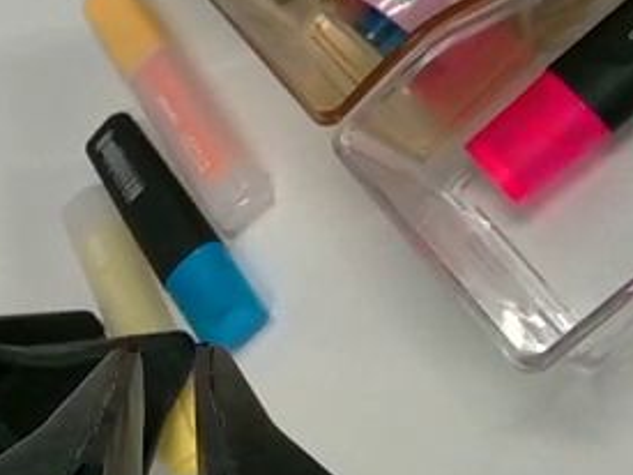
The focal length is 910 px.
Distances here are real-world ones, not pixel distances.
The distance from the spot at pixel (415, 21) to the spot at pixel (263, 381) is 128 mm.
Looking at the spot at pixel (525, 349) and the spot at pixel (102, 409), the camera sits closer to the spot at pixel (102, 409).
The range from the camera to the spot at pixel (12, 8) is 398 mm.
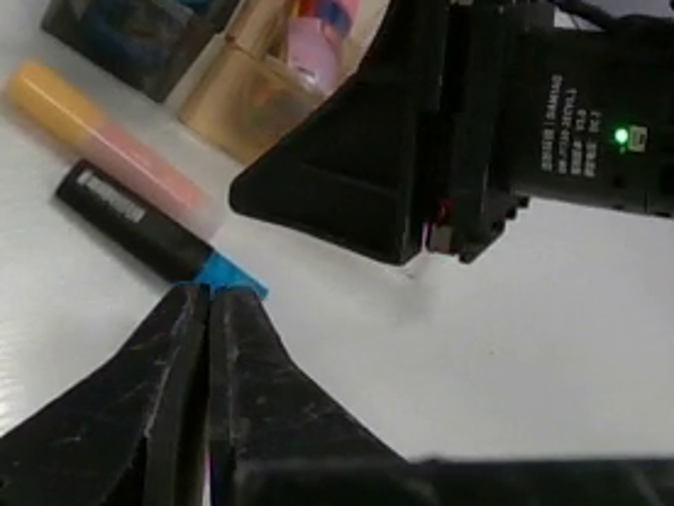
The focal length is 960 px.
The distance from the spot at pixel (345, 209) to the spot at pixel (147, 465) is 228 mm.
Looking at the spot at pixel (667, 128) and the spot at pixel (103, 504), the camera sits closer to the spot at pixel (103, 504).
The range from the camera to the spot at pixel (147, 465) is 78 mm.
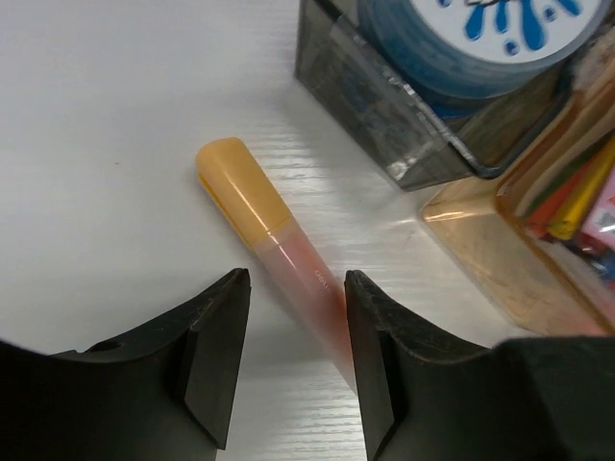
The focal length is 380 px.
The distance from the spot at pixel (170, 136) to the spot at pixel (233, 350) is 90 mm.
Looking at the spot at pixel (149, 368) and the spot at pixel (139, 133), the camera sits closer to the spot at pixel (149, 368).
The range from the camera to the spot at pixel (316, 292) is 144 mm.
